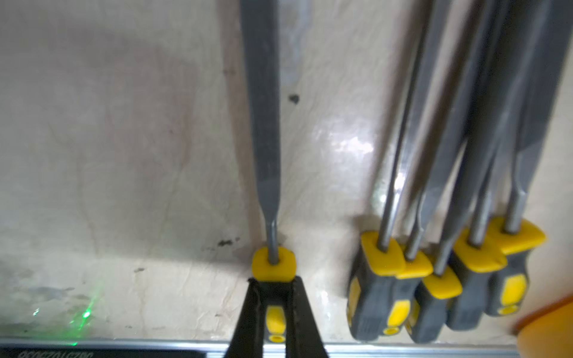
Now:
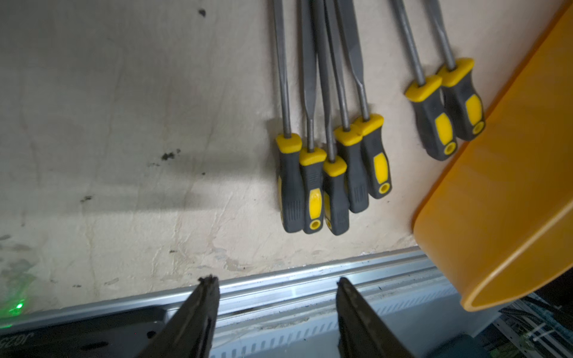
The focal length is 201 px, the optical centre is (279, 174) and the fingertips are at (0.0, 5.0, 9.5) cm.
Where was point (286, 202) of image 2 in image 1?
[361, 315]
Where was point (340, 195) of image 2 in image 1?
[438, 312]
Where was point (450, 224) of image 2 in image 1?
out of view
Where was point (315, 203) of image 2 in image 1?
[398, 313]
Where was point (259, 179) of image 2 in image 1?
[327, 269]
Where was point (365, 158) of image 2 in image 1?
[492, 281]
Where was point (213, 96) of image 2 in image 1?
[288, 190]
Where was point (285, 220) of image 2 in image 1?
[354, 326]
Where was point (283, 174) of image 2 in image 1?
[364, 284]
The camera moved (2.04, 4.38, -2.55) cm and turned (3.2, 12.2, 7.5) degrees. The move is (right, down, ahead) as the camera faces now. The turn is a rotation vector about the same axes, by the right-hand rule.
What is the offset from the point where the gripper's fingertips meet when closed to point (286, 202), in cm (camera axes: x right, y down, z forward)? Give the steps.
Match in image 1: (361, 315)
Lens distortion: small
Without the rotation = (361, 315) rotated by (-3.2, -12.2, -7.5) degrees = (334, 313)
Shift in y = 313 - 202 = 111 px
Pixels from centre = 313 - 174 = 139 px
Depth = (focal length · move down - pixels from centre · move ahead) / shift = (201 · 4.38 - 139 · (-2.55)) / 111 = (880.38 - (-354.45)) / 111 = 1234.83 / 111 = 11.1 cm
Right of the camera = (x - centre x) · depth / focal length = (286 - 279) · 11.1 / 201 = 0.4 cm
Down from the camera = (y - centre y) · depth / focal length = (202 - 174) · 11.1 / 201 = 1.5 cm
From the fingertips = (right, down, depth) - fingertips = (0.4, 1.5, 11.1) - (0.0, 5.0, 9.5) = (0.4, -3.5, 1.6) cm
Between the fingers? no
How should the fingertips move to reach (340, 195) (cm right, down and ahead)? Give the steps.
Match in image 1: (438, 312)
Lens distortion: small
Without the rotation = (438, 312) rotated by (-3.2, -12.2, -7.5) degrees = (396, 291)
Shift in y = 291 - 195 = 96 px
Pixels from centre = 291 - 174 = 117 px
Depth = (focal length · move down - pixels from centre · move ahead) / shift = (201 · 4.38 - 117 · (-2.55)) / 96 = (880.38 - (-298.35)) / 96 = 1178.73 / 96 = 12.3 cm
Right of the camera = (x - centre x) · depth / focal length = (340 - 279) · 12.3 / 201 = 3.7 cm
Down from the camera = (y - centre y) · depth / focal length = (195 - 174) · 12.3 / 201 = 1.3 cm
From the fingertips = (right, down, depth) - fingertips = (3.7, 1.3, 12.3) - (0.0, 5.0, 9.5) = (3.7, -3.7, 2.8) cm
Between the fingers? no
